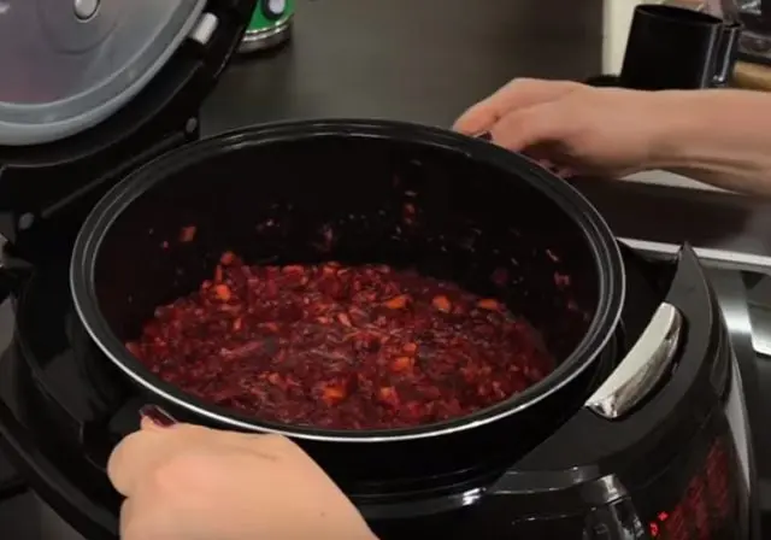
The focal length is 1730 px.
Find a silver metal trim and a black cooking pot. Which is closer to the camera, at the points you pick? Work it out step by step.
Silver metal trim: pixel (640, 365), depth ≈ 69.1 cm
Black cooking pot: pixel (370, 227), depth ≈ 84.7 cm
Depths: 69.1 < 84.7
Closer to the camera: silver metal trim
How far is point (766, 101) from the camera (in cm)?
90.8
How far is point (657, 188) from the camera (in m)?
0.981
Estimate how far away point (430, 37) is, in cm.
114.4
